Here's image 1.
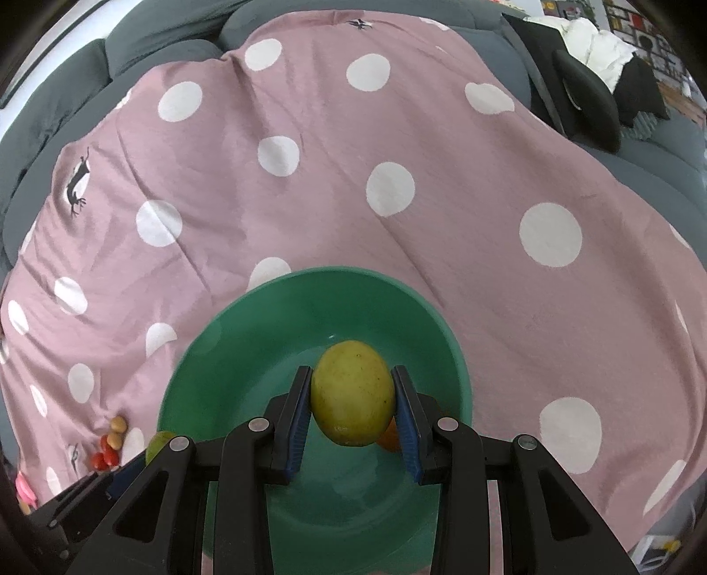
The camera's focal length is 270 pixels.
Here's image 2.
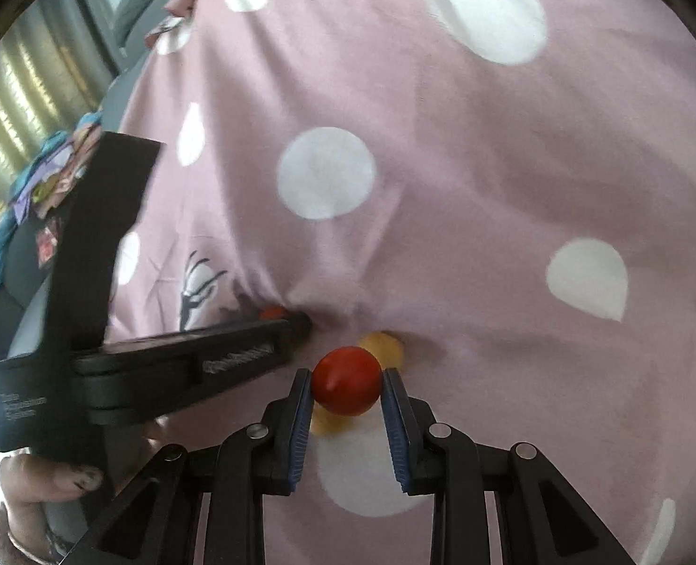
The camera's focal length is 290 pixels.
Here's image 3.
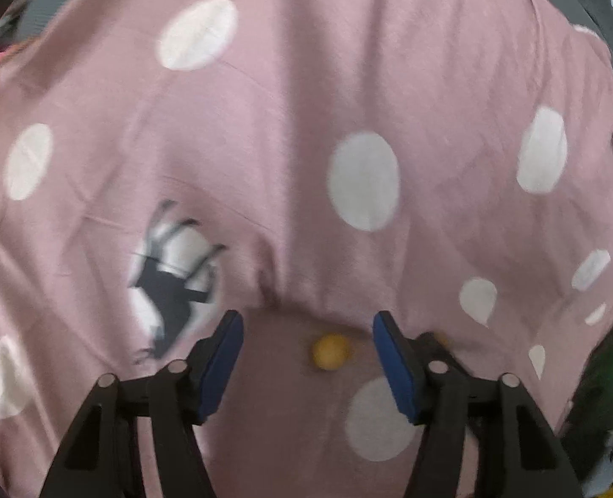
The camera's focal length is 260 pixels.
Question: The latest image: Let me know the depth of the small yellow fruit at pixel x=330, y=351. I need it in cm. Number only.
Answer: 16.3

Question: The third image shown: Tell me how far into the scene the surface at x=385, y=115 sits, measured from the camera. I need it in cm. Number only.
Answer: 16.9

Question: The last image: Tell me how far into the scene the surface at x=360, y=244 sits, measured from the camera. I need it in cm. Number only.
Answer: 17.9

